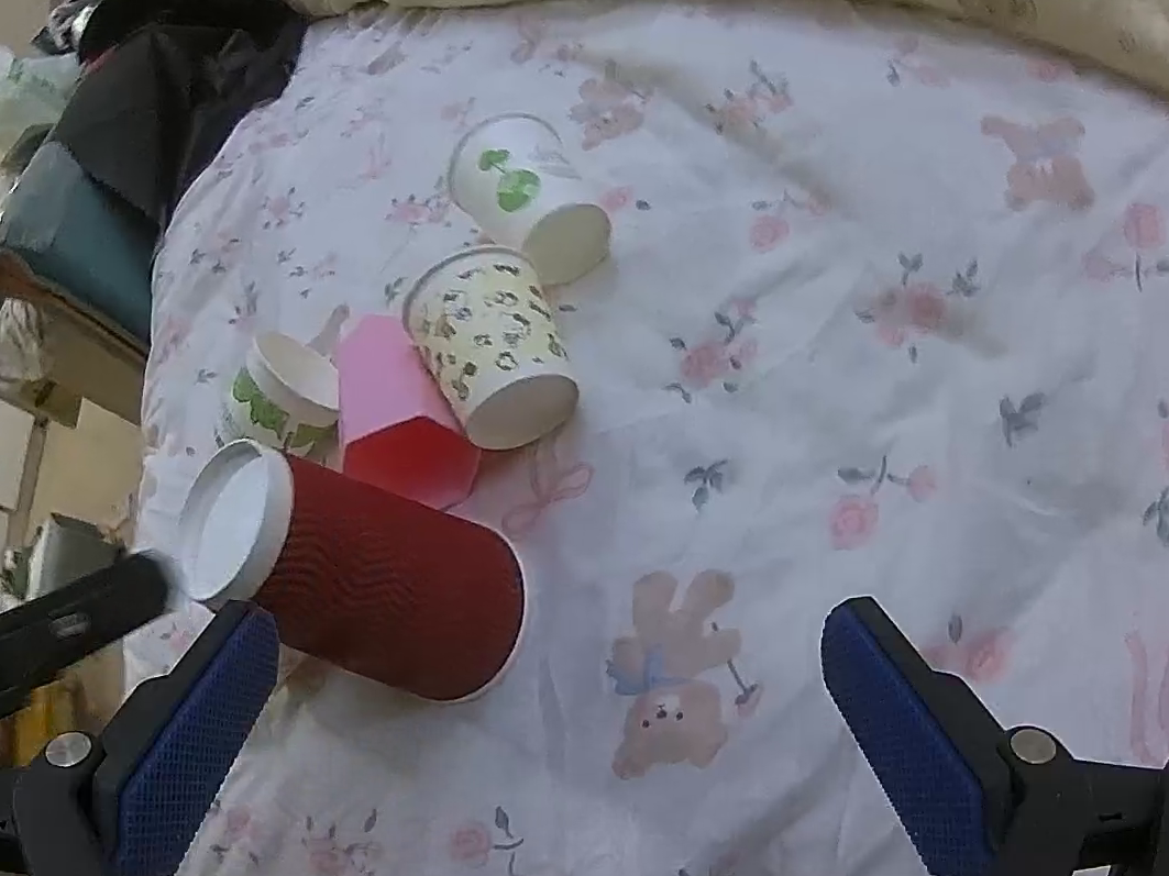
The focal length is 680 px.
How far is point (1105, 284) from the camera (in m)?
0.189
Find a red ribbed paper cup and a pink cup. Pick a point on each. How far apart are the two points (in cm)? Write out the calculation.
Red ribbed paper cup: at (377, 584), depth ≈ 22.1 cm
Pink cup: at (408, 444), depth ≈ 29.2 cm
Gap in the image plane ≈ 4.5 cm
Depth gap = 29.2 - 22.1 = 7.1 cm
Straight-line distance = √(gap in the image plane² + depth gap²) = √(4.5² + 7.1²) = 8.4 cm
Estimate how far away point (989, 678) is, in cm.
16.8
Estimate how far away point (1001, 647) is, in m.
0.170
